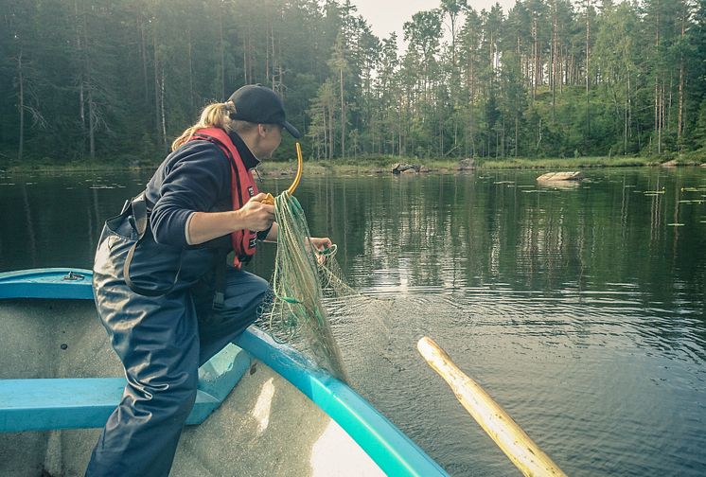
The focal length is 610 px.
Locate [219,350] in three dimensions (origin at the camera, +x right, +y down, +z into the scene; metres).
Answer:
(-0.69, 0.58, 3.11)

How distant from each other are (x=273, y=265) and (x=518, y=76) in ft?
219

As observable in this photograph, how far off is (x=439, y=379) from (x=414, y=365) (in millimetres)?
415

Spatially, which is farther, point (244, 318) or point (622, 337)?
point (622, 337)

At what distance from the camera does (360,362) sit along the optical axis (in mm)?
6098

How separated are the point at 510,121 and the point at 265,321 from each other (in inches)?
2576

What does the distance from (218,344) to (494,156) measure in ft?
221

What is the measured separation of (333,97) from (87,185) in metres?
34.8

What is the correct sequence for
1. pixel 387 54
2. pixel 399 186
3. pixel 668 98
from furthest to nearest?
1. pixel 387 54
2. pixel 668 98
3. pixel 399 186

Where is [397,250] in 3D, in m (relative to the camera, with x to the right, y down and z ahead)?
(0.90, 0.24, 12.33)

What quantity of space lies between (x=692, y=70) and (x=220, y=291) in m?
67.3

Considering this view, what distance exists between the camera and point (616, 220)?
1583 cm

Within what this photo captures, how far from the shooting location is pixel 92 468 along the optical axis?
8.05 ft

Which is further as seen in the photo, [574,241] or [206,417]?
[574,241]

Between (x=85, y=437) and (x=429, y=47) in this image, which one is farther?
(x=429, y=47)

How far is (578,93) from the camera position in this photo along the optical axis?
76125 millimetres

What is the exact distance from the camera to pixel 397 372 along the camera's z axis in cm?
585

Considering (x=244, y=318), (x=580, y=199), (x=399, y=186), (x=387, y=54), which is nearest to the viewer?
(x=244, y=318)

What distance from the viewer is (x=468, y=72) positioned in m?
77.8

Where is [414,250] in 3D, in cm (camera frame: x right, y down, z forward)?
(124, 24, 1231)

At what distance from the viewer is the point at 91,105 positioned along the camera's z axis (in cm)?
5022

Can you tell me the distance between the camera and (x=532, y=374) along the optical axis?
570cm

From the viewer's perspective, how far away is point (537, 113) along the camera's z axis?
229ft
